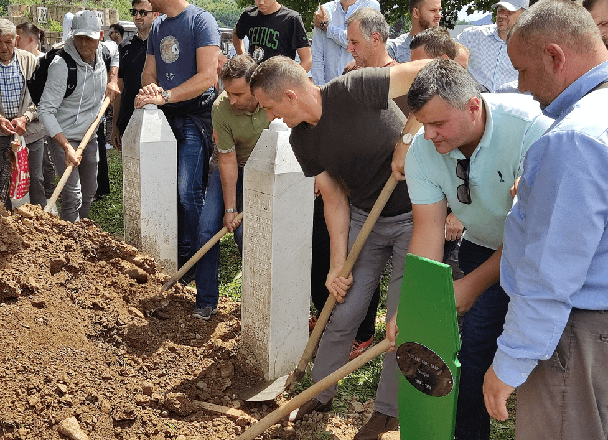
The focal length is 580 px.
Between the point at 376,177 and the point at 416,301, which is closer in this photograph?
the point at 416,301

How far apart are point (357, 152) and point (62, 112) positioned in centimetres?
374

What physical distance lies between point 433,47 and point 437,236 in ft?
5.74

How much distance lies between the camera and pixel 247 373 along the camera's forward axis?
3.81 meters

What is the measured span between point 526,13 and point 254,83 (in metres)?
1.58

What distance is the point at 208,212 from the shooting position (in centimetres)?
466

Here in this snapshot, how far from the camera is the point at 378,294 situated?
13.7ft

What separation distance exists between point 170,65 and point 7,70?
83.8 inches

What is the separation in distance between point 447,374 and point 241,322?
1.99 meters

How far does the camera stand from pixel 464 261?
2.98 metres

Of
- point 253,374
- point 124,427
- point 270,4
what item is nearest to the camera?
point 124,427

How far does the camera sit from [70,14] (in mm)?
9773

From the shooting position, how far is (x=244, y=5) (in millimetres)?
18281

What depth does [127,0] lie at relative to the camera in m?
36.5

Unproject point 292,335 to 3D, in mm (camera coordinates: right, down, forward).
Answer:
(-78, 761, 3832)

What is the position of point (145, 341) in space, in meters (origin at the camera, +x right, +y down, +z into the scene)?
(-1.10, 0.84, 4.01)

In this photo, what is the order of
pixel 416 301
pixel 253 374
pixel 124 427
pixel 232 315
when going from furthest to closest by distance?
pixel 232 315 > pixel 253 374 > pixel 124 427 > pixel 416 301

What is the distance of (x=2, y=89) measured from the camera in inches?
236

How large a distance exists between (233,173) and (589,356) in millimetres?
3065

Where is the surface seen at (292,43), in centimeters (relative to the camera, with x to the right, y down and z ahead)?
(-11, -169, 555)

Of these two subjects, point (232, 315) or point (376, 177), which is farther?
point (232, 315)

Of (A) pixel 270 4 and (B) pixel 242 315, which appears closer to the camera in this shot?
(B) pixel 242 315

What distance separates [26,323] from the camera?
3.72 metres
